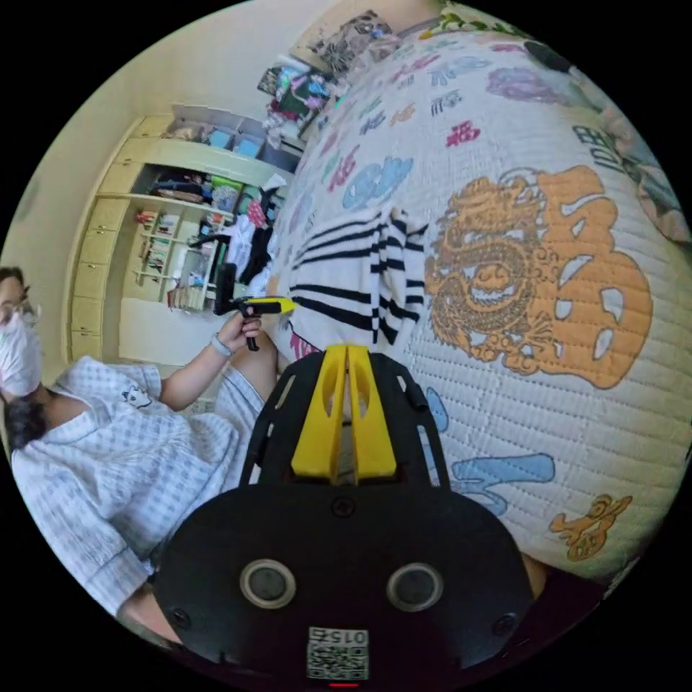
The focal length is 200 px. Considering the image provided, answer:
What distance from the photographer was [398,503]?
4.5 centimetres

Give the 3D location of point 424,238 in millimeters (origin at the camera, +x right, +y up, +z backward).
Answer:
(67, 100, -154)

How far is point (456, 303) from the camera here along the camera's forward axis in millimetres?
129

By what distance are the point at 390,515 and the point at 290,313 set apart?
405 millimetres

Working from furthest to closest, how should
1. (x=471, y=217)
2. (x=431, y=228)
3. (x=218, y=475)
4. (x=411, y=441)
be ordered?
(x=218, y=475)
(x=431, y=228)
(x=471, y=217)
(x=411, y=441)

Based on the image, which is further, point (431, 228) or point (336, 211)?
point (336, 211)

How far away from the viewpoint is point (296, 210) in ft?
1.669

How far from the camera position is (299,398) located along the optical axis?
83mm

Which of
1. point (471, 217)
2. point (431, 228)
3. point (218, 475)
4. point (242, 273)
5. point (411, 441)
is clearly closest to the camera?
point (411, 441)

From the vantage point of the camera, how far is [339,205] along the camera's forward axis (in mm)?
288

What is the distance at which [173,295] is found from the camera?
1600mm

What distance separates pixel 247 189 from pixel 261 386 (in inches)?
90.49

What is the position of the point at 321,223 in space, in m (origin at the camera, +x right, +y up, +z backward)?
(-0.049, 0.241, -0.333)

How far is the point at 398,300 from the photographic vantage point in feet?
0.544

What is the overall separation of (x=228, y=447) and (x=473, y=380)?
361 mm

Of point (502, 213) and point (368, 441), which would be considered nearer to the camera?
point (368, 441)

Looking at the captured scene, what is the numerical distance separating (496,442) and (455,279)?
0.113 meters

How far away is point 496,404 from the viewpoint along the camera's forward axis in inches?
3.91

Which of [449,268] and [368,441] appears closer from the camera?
[368,441]

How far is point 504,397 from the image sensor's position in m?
0.096

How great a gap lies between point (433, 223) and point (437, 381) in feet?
0.437

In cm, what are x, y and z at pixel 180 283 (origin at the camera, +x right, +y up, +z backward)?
(-191.6, 79.1, -178.7)

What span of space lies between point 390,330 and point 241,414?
379mm
